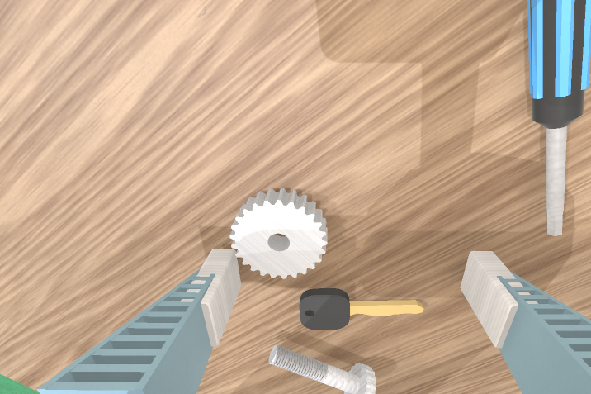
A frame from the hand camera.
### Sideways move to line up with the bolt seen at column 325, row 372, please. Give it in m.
0.010 meters to the left

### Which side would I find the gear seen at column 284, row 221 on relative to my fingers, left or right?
Left

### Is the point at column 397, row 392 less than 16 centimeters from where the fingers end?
Yes

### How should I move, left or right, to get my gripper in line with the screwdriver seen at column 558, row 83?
Right

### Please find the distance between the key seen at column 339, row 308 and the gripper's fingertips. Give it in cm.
2.2 centimeters

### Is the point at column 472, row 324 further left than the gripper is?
No

